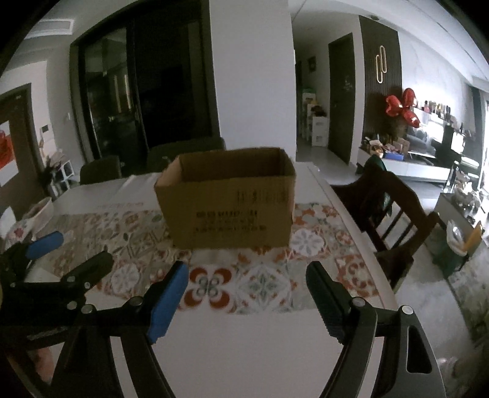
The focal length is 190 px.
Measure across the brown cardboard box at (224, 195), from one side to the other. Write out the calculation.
True span ≈ 20.3 cm
Opposite edges: (224, 150), (226, 247)
Apparent span = √((226 - 224)² + (247 - 150)²) = 97 px
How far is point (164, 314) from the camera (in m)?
0.075
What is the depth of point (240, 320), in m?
0.242
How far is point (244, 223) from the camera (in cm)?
32.1
